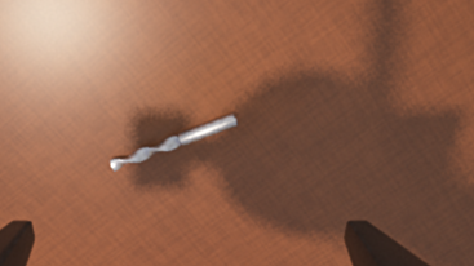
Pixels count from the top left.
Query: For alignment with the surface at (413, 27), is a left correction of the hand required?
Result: no
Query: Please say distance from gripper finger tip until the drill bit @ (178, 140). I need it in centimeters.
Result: About 8.8 cm straight-line.
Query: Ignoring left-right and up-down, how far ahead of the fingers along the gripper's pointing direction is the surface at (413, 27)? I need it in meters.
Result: Still 0.103 m.
